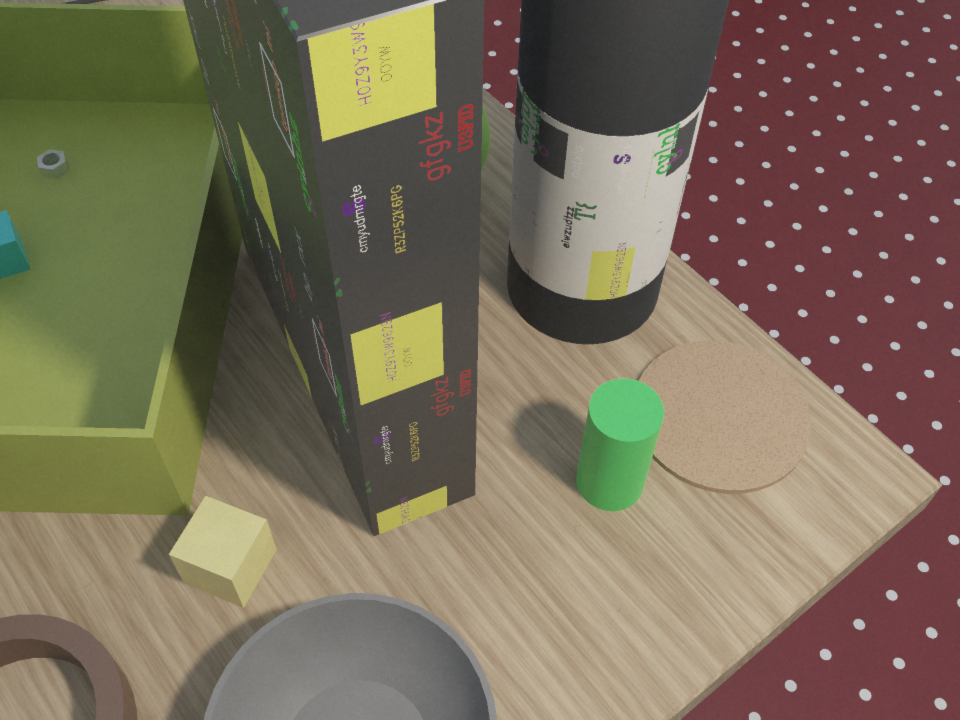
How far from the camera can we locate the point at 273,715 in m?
0.468

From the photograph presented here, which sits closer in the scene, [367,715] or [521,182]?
[367,715]

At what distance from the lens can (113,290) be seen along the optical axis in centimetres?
61.1

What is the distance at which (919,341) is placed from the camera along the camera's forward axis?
142.0 cm

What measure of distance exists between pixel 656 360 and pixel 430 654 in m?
0.208

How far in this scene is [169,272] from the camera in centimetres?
61.9

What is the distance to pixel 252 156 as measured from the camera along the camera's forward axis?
45.3 cm

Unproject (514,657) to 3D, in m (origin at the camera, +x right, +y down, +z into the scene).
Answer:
(0.016, 0.137, 0.494)

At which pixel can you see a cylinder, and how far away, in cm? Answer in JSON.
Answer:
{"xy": [618, 443], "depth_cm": 48.5}

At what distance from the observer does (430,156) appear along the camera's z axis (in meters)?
0.340

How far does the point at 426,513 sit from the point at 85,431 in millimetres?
165

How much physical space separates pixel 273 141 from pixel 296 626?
0.700 feet

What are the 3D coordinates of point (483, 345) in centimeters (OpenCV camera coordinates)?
(0.2, -0.8, 59.6)

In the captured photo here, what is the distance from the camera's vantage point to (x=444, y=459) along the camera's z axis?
498 mm

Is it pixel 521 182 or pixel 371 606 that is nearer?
pixel 371 606

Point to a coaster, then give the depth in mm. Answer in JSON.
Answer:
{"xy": [727, 417], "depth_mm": 566}

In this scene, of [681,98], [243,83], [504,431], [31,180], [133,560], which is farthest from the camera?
[31,180]

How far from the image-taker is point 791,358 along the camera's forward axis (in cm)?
59.3

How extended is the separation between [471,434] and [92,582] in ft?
0.643
